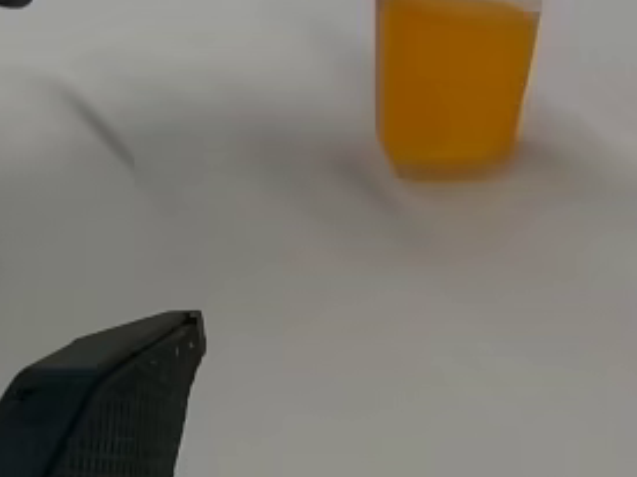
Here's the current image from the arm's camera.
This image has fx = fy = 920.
Does the translucent orange drink @ (452, 79) fall at a range of less than 20 centimetres from the camera?

No.

For this image, is the surface at (281, 237) less than 20 centimetres away from the camera?

No.

Is the surface at (54, 172) farther from the camera than the surface at (123, 450), or is it the other way around?

The surface at (54, 172).

Judging from the image, how far is the translucent orange drink @ (452, 79) from the surface at (281, 237)?

8.7 centimetres.

